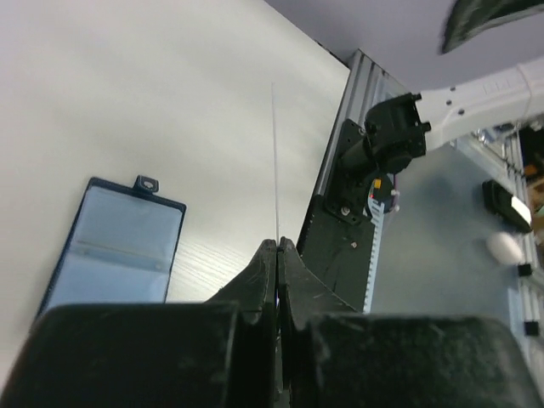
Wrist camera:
[request] How far into the scene is the spot at pixel (5, 168), counting from the camera? Reply in plain English.
[reply] About 0.311 m.
[request] how far away is the spot at pixel (325, 70) from the camera in this shot
Reply in plain English.
[reply] It's about 0.629 m away.
[request] Tell me the distance from the viewpoint to the spot at pixel (179, 47). Reply in plain English.
[reply] It's roughly 0.470 m from the lens.
